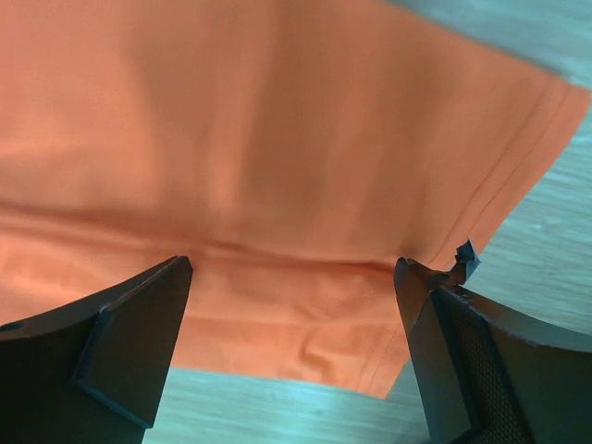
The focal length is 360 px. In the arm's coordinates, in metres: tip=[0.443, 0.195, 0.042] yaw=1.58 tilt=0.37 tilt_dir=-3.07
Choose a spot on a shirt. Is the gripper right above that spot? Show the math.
Shirt: pixel (277, 139)
Spot straight below the gripper: (292, 241)
Gap right in the image ≈ -0.007 m
Gap up in the image ≈ 0.046 m
Image right, in the arm's axes = (cos(yaw), sin(yaw)) = (cos(1.58), sin(1.58)) = (-0.009, 1.000)
Image up, in the arm's axes = (-sin(yaw), cos(yaw)) = (-1.000, -0.009)
Move = gap right × image right + gap up × image up = -0.007 × (-0.009, 1.000) + 0.046 × (-1.000, -0.009) = (-0.046, -0.007) m
New position = tip + move = (0.443, 0.195) + (-0.046, -0.007) = (0.397, 0.188) m
Length of the move = √((-0.046)² + (-0.007)²) = 0.047 m
Lined up (within 0.02 m)? 0.047 ≥ 0.02, so no
